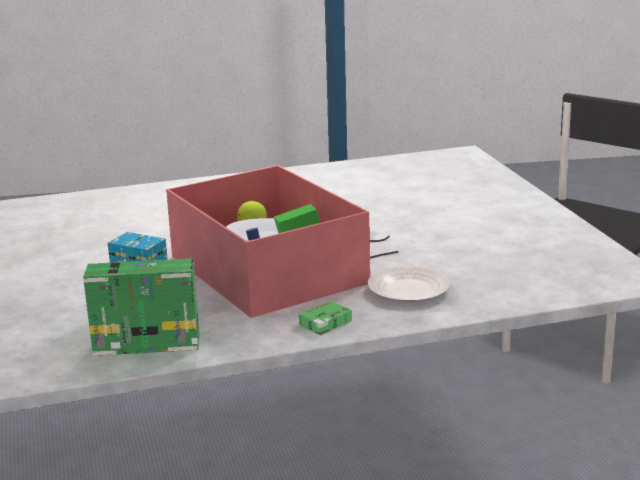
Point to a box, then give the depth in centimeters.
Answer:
(142, 306), 202.6 centimeters

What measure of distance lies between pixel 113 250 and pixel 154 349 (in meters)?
0.225

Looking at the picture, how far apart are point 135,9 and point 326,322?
3449mm

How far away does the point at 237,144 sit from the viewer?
216.14 inches

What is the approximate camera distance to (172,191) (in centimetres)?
245.2

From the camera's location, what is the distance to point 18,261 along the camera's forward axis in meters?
2.510

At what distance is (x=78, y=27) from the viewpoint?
517.5cm

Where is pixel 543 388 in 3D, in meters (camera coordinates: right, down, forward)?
(0.743, 0.494, 3.504)

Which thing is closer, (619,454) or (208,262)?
(208,262)

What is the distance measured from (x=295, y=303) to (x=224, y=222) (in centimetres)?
40.0

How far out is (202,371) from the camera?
6.592ft

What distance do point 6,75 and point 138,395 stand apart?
234.9cm

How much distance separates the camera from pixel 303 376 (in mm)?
3625

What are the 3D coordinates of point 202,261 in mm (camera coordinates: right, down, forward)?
(-262, 48, 2353)

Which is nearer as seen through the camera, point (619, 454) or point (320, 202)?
point (320, 202)

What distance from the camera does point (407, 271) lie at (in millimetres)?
2357

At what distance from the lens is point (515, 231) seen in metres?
2.594
